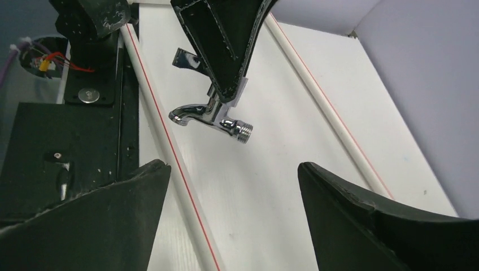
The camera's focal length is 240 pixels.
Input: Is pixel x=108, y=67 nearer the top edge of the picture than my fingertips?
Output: yes
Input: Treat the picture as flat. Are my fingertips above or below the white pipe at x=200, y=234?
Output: above
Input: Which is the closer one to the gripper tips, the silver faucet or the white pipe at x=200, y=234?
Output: silver faucet
